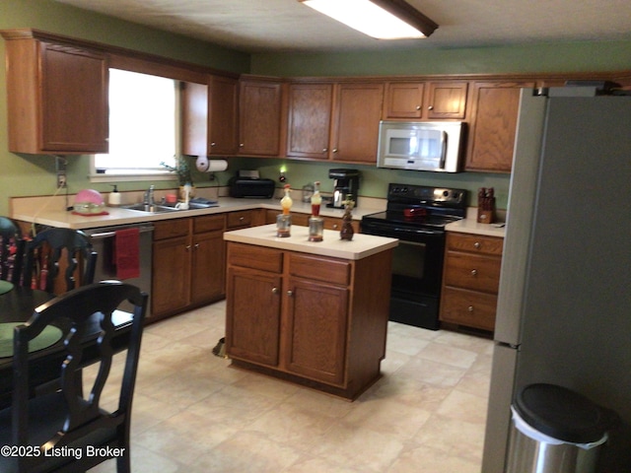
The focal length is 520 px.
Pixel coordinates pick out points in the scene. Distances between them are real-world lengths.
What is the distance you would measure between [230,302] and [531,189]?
2.14 meters

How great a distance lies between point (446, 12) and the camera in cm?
349

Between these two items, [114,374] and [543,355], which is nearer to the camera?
[543,355]

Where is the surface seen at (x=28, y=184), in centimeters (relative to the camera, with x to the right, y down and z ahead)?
(-208, -37, 379)

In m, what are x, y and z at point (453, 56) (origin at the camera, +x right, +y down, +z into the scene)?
(1.25, -1.64, 4.77)

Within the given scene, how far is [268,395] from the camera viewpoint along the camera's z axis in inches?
123

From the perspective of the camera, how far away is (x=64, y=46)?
3.56 meters

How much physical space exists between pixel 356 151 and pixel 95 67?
2.37m

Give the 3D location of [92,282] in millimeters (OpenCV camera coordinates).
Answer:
(-1049, 215, 2463)

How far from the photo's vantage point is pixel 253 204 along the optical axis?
5066mm

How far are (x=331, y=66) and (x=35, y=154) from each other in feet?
9.75

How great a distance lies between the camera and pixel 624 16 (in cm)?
339

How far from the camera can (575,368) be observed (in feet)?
5.58

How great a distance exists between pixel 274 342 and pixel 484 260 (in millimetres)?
1912

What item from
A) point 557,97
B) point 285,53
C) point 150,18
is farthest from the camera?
point 285,53

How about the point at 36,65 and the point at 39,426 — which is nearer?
the point at 39,426

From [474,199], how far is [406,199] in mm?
634

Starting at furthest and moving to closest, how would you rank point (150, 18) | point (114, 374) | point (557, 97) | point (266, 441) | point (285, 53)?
point (285, 53)
point (150, 18)
point (114, 374)
point (266, 441)
point (557, 97)

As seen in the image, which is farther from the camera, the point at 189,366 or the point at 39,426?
the point at 189,366

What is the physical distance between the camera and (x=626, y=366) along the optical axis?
1.63 m

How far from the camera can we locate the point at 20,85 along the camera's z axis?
3.54 meters

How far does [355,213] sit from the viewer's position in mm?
4930

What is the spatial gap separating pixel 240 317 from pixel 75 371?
1742mm
